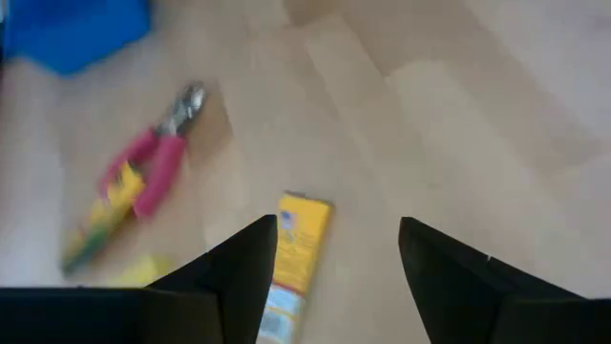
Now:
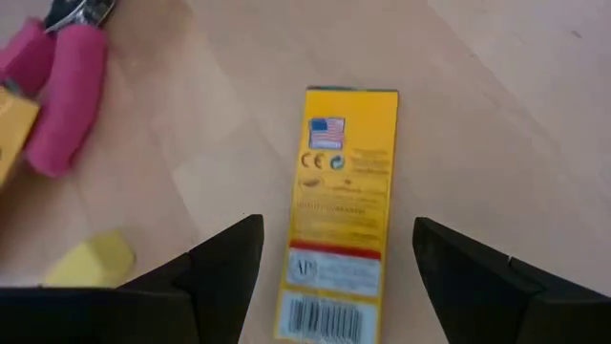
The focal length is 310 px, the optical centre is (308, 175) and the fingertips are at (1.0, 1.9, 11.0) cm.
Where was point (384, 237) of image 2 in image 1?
[307, 284]
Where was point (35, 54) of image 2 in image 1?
[147, 147]
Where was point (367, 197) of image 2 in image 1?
[302, 260]
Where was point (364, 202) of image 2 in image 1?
[300, 262]
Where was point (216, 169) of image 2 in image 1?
[228, 228]
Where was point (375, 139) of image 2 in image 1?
[312, 229]
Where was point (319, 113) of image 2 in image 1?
[286, 208]
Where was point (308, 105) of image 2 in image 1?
[282, 203]
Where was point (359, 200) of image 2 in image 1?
[298, 261]
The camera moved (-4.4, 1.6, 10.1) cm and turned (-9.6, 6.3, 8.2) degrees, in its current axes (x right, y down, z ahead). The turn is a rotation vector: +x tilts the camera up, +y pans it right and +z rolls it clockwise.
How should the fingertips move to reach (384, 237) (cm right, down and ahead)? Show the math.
Match in image 1: (307, 284)
Lens distortion: small
Corrected for the turn = (307, 284) rotated by (9.6, -6.3, -8.2) degrees = (285, 230)
Shift in x = 285 - 384 = -99 px
Pixels from centre = 285 - 308 = -23 px
Depth = (focal length × move right - pixels from centre × move ahead) / shift = (310 × (-4.4) - (-23) × 10.1) / (-99) = (-1364 - (-232.3)) / (-99) = -1131.7 / (-99) = 11.4 cm
Right of the camera = (x - centre x) × depth / focal length = (384 - 308) × 11.4 / 310 = 2.8 cm
Down from the camera = (y - centre y) × depth / focal length = (237 - 175) × 11.4 / 310 = 2.3 cm
From the fingertips = (right, down, depth) - fingertips = (2.8, 2.3, 11.4) - (1.0, 1.9, 11.0) = (1.8, 0.4, 0.4) cm
Is that point where the fingertips would close? yes
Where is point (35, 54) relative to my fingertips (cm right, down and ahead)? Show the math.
Match in image 1: (147, 147)
Lens distortion: small
Corrected for the turn = (147, 147) rotated by (9.6, -6.3, -8.2) degrees = (90, 118)
Shift in y = 118 - 54 = 64 px
Pixels from centre = 118 - 175 = -57 px
Depth = (focal length × move down - pixels from centre × move ahead) / shift = (310 × 1.6 - (-57) × 10.1) / 64 = (496 - (-575.7)) / 64 = 1071.7 / 64 = 16.7 cm
Right of the camera ≈ -14.9 cm
Down from the camera ≈ -6.6 cm
From the fingertips = (right, down, depth) - fingertips = (-14.9, -6.6, 16.7) - (1.0, 1.9, 11.0) = (-15.9, -8.5, 5.7) cm
Is that point where the fingertips would close? no
